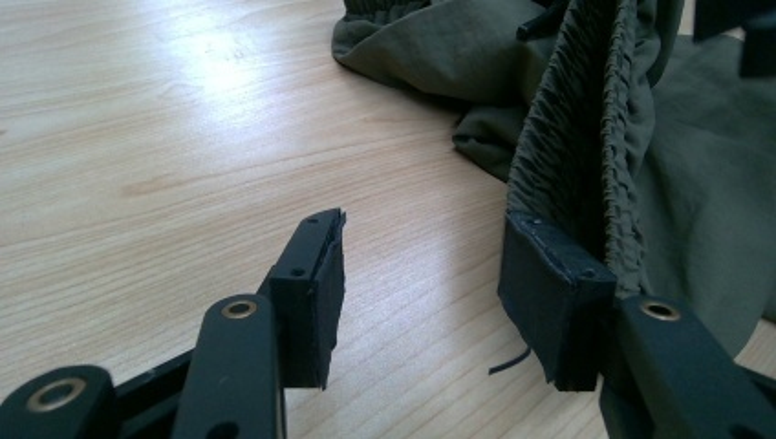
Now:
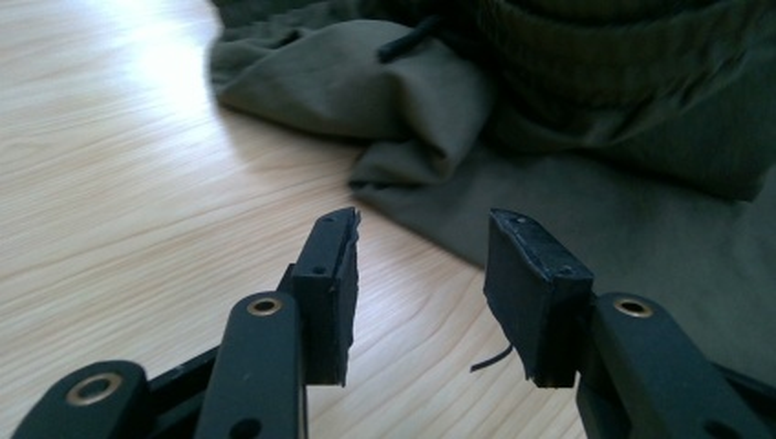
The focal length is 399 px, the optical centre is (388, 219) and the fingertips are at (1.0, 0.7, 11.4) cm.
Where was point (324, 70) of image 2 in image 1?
[455, 35]
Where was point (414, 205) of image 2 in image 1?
[510, 161]
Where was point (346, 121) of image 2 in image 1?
[466, 84]
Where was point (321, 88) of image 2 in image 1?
[449, 51]
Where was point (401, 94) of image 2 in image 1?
[526, 67]
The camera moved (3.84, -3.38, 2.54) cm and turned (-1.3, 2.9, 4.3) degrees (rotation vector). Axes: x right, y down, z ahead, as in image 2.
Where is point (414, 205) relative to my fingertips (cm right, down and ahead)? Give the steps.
In image 1: (510, 161)
Lens distortion: small
With the camera's turn undone = (510, 161) rotated by (1.3, -2.9, -4.3) degrees = (484, 144)
Disparity in x = 484 - 414 = 70 px
Pixels from centre = 484 - 388 = 96 px
Depth = (focal length · move right - pixels from centre · move ahead) / disparity = (399 · 3.84 - 96 · 2.54) / 70 = (1532.16 - 243.84) / 70 = 1288.32 / 70 = 18.4 cm
Right of the camera = (x - centre x) · depth / focal length = (414 - 388) · 18.4 / 399 = 1.2 cm
Down from the camera = (y - centre y) · depth / focal length = (205 - 219) · 18.4 / 399 = -0.6 cm
From the fingertips = (right, down, depth) - fingertips = (1.2, -0.6, 18.4) - (1.0, 0.7, 11.4) = (0.2, -1.3, 7.0) cm
Between the fingers? no
